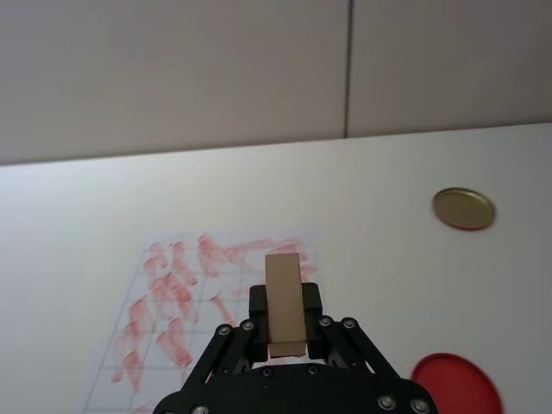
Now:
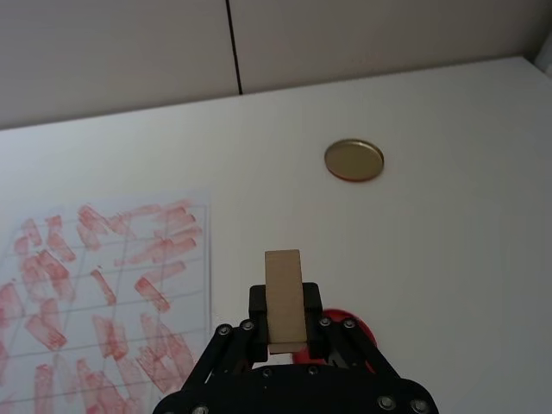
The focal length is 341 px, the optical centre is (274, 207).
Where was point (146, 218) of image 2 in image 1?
[259, 251]
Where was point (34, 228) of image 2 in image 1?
[160, 251]
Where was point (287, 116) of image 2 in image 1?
[390, 162]
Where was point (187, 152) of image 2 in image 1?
[295, 191]
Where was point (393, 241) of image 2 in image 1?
[514, 297]
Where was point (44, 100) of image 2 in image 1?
[168, 138]
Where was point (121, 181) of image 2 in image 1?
[235, 215]
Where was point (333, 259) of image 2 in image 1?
[448, 309]
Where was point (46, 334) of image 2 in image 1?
[173, 351]
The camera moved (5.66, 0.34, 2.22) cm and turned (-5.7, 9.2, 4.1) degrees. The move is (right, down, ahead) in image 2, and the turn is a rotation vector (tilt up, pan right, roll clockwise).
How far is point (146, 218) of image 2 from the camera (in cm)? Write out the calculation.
Match in image 1: (259, 251)
Lens distortion: small
Without the rotation = (259, 251) rotated by (5.7, -9.2, -4.1) degrees = (206, 220)
Parallax in x = 206 − 146 = 60 px
Pixels from centre = 206 − 274 = -68 px
Depth = (focal length × move right − pixels from centre × move ahead) / parallax = (341 × 5.66 − (-68) × 2.22) / 60 = (1930.06 − (-150.96)) / 60 = 2081.02 / 60 = 34.7 cm
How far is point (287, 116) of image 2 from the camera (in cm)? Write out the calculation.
Match in image 1: (390, 162)
Lens distortion: small
Without the rotation = (390, 162) rotated by (5.7, -9.2, -4.1) degrees = (329, 123)
Parallax in x = 329 − 287 = 42 px
Pixels from centre = 329 − 274 = 55 px
Depth = (focal length × move right − pixels from centre × move ahead) / parallax = (341 × 5.66 − 55 × 2.22) / 42 = (1930.06 − 122.1) / 42 = 1807.96 / 42 = 43.0 cm
